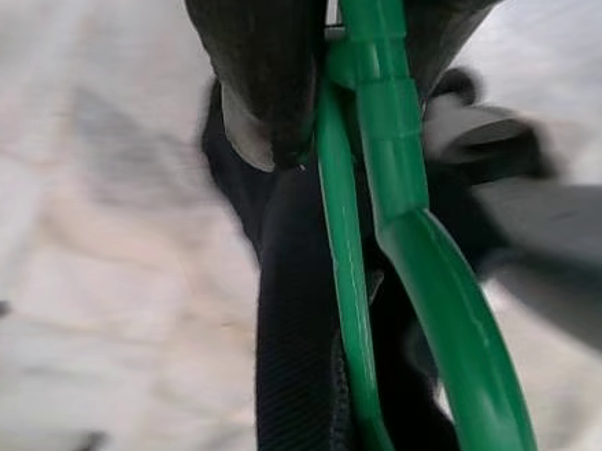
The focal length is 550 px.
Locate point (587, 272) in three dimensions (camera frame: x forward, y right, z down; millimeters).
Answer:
(241, 122, 20)

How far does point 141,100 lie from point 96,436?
0.609 meters

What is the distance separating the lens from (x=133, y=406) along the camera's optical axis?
93.1 cm

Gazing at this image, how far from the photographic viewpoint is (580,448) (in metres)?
1.008

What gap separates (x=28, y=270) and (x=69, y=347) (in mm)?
147

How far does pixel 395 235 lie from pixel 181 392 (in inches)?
36.62

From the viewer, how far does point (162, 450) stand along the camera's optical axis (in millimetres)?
975

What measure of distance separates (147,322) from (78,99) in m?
0.365

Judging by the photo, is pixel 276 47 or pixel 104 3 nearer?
pixel 276 47

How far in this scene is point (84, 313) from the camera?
85.5cm

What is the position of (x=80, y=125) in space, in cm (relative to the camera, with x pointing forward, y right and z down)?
(73.2, -30.6, -13.8)

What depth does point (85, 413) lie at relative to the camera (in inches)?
36.71

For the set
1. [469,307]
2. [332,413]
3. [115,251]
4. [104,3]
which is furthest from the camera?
[115,251]

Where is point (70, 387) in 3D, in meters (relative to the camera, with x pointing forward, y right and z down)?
(0.910, -0.390, 0.274)

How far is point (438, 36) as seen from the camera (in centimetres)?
6.7

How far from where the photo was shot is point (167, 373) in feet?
2.972

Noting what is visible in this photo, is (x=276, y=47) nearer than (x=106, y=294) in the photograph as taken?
Yes

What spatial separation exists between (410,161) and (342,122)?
0.014 m

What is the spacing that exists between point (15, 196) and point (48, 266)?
0.391 ft

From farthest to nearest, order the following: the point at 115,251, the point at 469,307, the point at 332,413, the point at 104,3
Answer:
the point at 115,251
the point at 104,3
the point at 332,413
the point at 469,307

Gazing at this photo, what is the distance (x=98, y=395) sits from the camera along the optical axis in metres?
0.918

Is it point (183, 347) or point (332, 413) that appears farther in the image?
point (183, 347)

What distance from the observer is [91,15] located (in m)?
0.664
